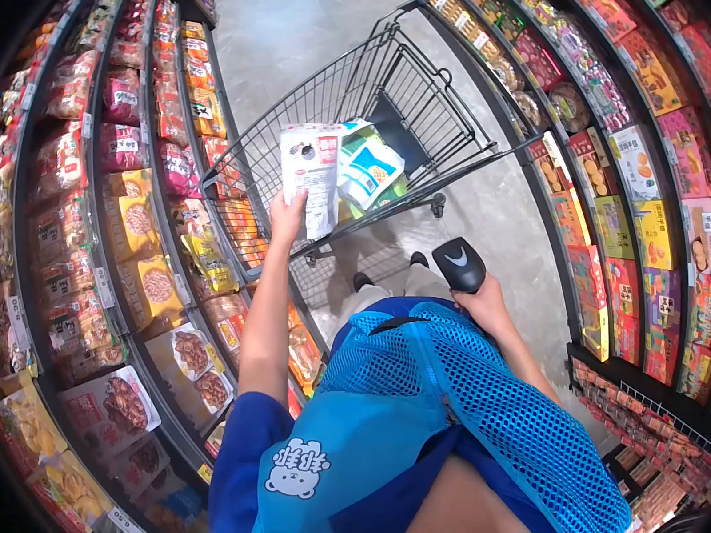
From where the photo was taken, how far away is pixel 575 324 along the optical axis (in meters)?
1.223

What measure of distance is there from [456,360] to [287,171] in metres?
0.441

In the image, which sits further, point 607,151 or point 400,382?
point 607,151

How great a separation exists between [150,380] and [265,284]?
0.353 metres

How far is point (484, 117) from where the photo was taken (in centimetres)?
128.0

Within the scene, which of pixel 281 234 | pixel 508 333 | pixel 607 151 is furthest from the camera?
pixel 607 151

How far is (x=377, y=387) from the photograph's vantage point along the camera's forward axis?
293 mm

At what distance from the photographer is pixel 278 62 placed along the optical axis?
1.226 metres

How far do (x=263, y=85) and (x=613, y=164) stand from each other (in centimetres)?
179.0

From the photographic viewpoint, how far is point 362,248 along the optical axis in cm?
138.5

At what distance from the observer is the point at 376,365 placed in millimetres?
327

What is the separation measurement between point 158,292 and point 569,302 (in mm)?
1913

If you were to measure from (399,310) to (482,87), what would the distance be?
1458 millimetres

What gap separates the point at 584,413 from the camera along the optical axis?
1067 millimetres

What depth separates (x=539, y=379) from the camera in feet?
1.126

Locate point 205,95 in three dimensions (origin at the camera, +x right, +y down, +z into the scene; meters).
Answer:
(-0.852, -0.938, 1.118)

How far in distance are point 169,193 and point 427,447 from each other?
967 millimetres

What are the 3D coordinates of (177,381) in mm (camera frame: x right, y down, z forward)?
(-443, 284, 523)

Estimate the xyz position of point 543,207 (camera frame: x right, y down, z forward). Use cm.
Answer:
(103.5, -32.5, 121.6)

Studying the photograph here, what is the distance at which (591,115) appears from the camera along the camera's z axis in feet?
2.018

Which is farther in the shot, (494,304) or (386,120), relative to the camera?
(386,120)

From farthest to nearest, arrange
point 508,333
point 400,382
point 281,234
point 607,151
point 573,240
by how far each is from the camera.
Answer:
1. point 573,240
2. point 607,151
3. point 281,234
4. point 508,333
5. point 400,382

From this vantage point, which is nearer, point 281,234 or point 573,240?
point 281,234
